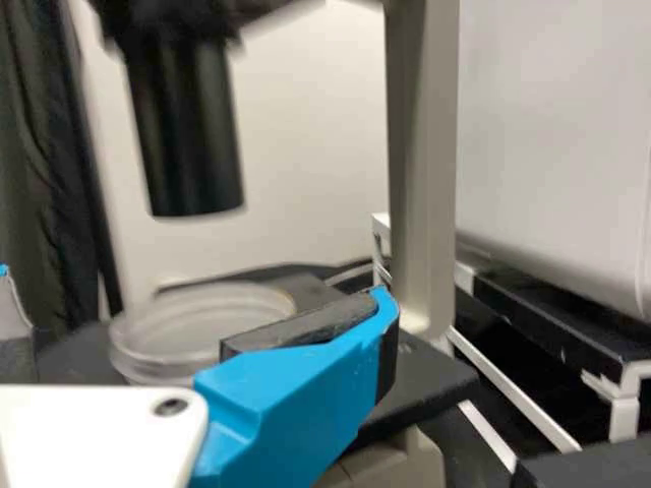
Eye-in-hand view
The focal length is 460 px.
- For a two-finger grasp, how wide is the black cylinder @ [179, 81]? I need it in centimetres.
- 3.7 centimetres
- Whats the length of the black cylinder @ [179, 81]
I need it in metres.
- 0.065 metres
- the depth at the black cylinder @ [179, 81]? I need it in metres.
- 0.171 metres
